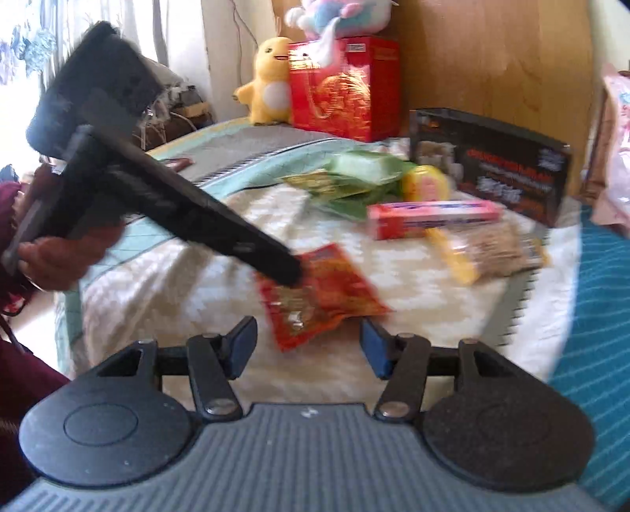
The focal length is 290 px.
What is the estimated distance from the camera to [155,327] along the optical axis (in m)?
0.178

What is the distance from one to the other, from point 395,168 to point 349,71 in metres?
0.281

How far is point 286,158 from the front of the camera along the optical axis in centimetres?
39.4

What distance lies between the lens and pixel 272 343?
0.539 ft

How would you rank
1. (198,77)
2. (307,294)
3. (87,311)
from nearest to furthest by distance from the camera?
(307,294), (87,311), (198,77)

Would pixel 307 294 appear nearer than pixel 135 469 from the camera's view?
No

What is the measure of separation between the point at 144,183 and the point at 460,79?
1.647ft

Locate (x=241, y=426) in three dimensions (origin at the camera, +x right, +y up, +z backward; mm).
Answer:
(-13, -35, -50)

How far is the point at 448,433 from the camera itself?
0.044 meters

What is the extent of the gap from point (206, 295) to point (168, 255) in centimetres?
7.0

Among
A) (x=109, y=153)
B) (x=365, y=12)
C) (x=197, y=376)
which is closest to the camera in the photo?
(x=197, y=376)

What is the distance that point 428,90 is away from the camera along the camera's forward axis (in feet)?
1.450

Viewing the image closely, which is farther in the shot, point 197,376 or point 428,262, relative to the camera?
point 428,262

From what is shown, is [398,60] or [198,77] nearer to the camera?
[398,60]

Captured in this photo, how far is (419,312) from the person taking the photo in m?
0.169

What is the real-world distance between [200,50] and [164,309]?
33.91 inches

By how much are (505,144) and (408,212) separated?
142 mm

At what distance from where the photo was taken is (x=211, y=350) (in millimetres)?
82

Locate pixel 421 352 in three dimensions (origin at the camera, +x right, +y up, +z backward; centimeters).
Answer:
(3.5, -3.0, -8.1)

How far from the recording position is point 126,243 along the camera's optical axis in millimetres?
280

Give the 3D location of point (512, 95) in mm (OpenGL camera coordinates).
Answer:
(323, 246, -326)

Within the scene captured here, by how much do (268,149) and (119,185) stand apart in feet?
1.173

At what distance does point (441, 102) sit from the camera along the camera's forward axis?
0.436m
